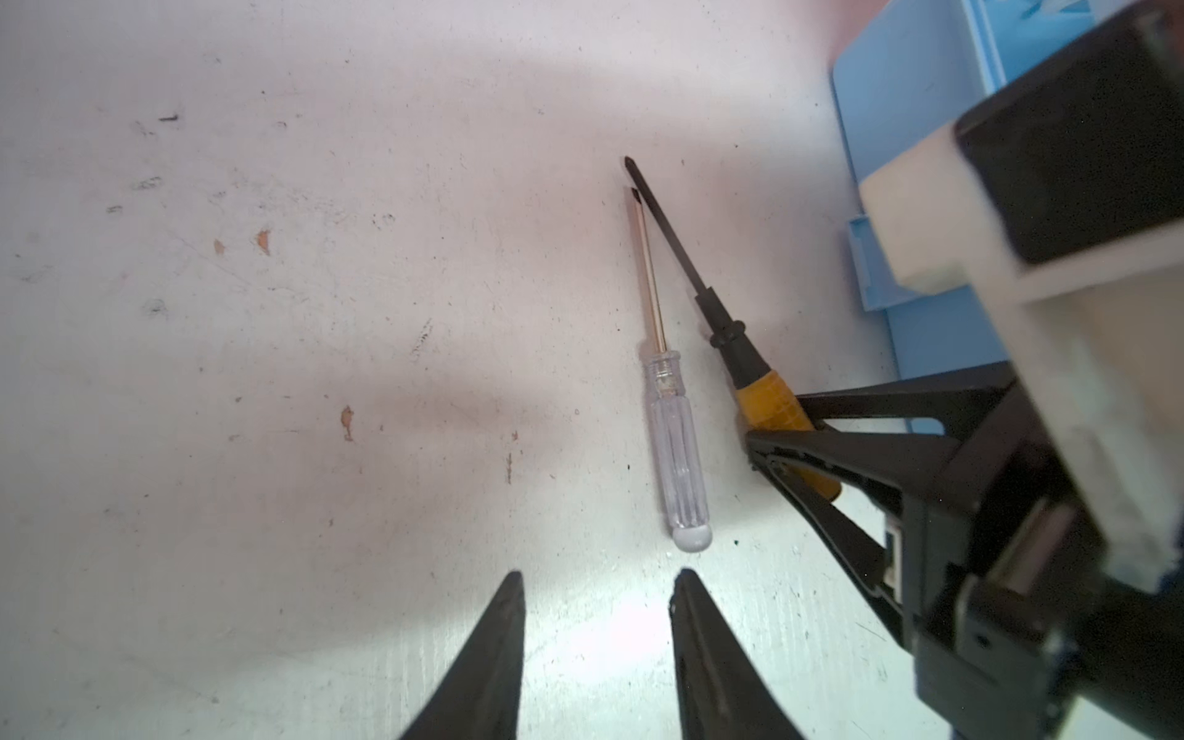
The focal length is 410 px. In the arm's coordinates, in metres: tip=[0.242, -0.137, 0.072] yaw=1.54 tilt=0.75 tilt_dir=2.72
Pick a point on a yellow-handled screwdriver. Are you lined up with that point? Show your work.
Yellow-handled screwdriver: at (771, 407)
Spot straight below the gripper: (534, 548)
Gap right in the image ≈ 0.090 m
Gap up in the image ≈ 0.049 m
Image right, in the arm's axes = (cos(yaw), sin(yaw)) = (cos(1.54), sin(1.54)) = (0.031, 1.000)
Image up, in the arm's axes = (-sin(yaw), cos(yaw)) = (-1.000, 0.031)
Move = gap right × image right + gap up × image up = 0.090 × (0.031, 1.000) + 0.049 × (-1.000, 0.031) = (-0.046, 0.092) m
New position = tip + move = (0.242, -0.137) + (-0.046, 0.092) = (0.196, -0.045) m
Distance to move = √((-0.046)² + 0.092²) = 0.103 m
Lined up (within 0.02 m)? 0.103 ≥ 0.02, so no
